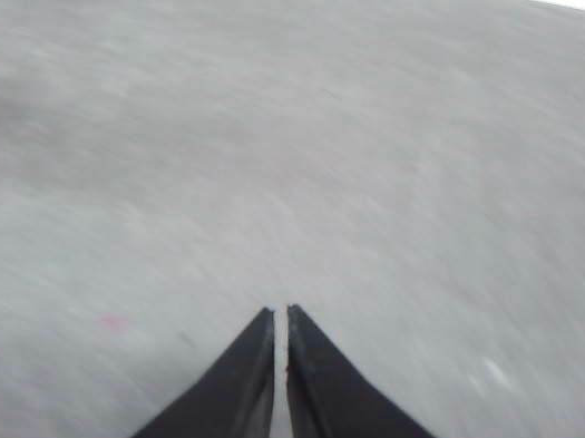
The surface at [40, 391] is at a depth of 0.223 metres.
When the surface at [552, 208] and the surface at [448, 415] are compared by camera distance, the farther is the surface at [552, 208].
Taking depth into account, the surface at [134, 379] and the surface at [448, 415] are 0.149 metres apart.
